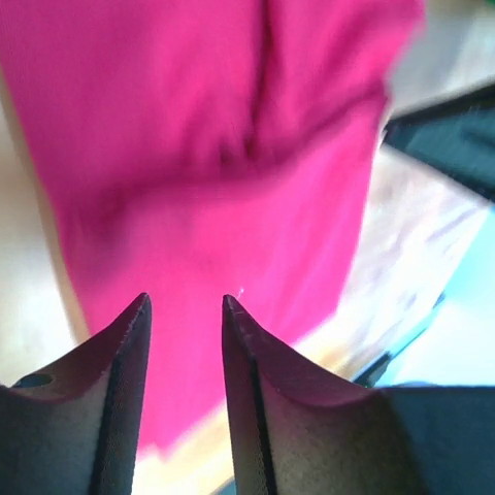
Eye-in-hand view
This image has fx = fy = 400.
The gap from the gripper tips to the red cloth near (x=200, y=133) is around 67mm.
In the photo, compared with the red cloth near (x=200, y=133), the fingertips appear lower.
